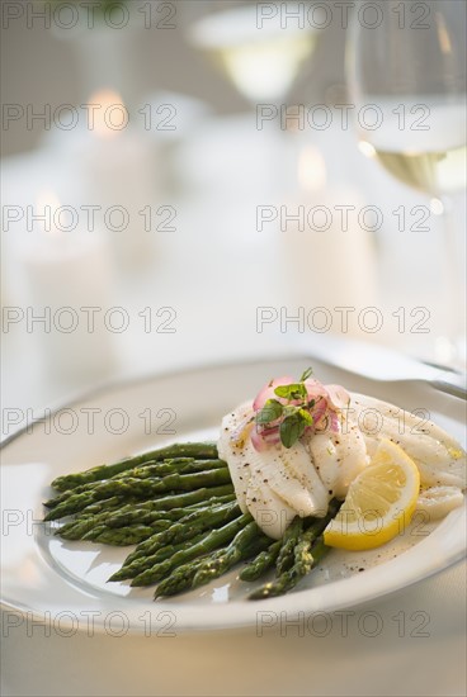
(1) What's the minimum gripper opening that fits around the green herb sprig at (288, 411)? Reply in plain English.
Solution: 29 millimetres
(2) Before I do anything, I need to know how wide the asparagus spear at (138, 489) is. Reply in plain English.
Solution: Somewhere near 11 millimetres.
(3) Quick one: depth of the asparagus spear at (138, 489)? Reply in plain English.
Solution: Close to 917 millimetres.
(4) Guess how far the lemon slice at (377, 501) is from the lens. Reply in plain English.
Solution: 831 millimetres from the camera.
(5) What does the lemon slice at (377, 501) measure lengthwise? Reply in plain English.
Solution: Estimated 59 millimetres.
